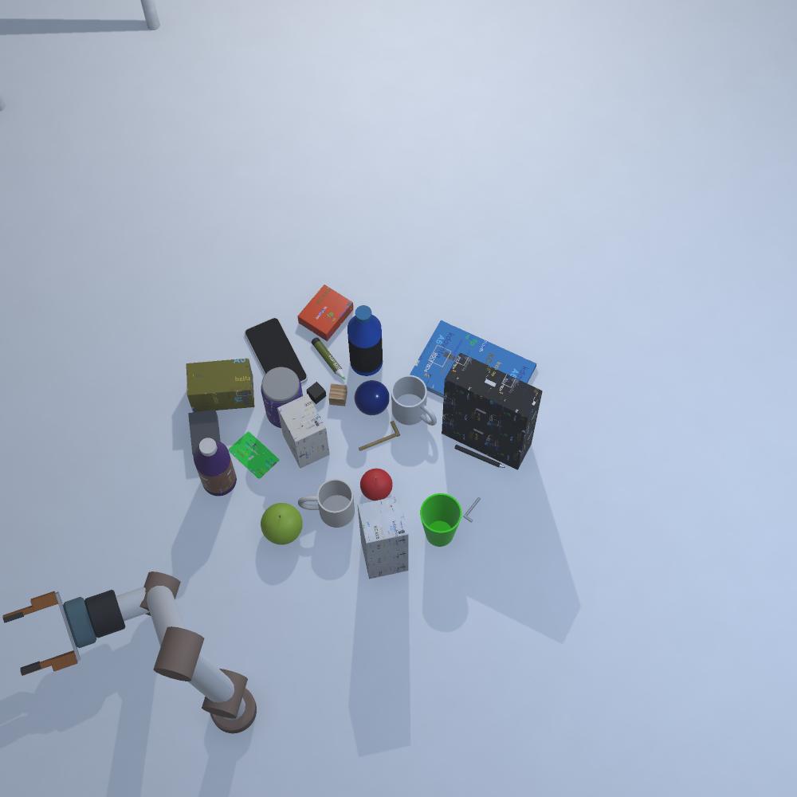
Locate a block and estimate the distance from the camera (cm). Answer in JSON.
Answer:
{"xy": [316, 392], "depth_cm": 261.7}

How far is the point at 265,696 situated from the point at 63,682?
0.355m

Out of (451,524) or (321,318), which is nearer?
(451,524)

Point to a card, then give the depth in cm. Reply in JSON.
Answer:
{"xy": [253, 455], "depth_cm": 259.1}

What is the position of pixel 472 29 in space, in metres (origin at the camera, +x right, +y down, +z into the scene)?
(0.161, -0.805, 3.009)

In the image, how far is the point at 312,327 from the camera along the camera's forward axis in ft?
8.794

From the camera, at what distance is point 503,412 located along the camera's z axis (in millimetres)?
2387

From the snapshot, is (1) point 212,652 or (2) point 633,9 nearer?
(1) point 212,652

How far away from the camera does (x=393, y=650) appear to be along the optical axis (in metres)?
2.435

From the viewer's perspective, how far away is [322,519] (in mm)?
2530

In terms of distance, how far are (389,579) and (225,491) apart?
0.345 meters

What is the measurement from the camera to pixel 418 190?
2.837 metres

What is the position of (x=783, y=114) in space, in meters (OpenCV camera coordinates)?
(0.814, -0.600, 2.910)

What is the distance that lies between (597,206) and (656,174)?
0.147 metres

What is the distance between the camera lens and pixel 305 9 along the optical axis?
9.957 feet

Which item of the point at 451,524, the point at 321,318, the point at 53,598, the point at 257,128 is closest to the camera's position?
the point at 53,598

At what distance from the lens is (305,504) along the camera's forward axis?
8.259 feet

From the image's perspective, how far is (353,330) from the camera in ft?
8.287

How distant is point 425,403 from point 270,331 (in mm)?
350
